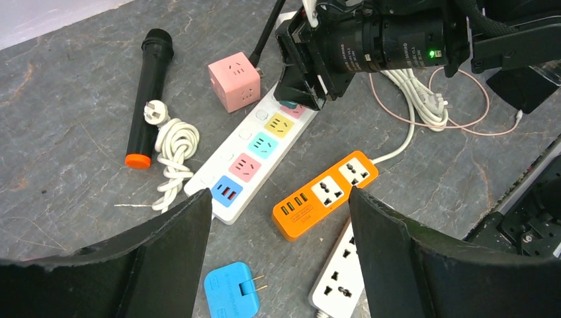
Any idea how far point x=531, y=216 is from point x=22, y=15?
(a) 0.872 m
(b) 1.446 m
(a) 0.872 m
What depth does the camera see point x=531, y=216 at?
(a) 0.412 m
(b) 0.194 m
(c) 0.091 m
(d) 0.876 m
(a) 0.412 m
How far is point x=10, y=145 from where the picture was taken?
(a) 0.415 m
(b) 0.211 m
(a) 0.415 m
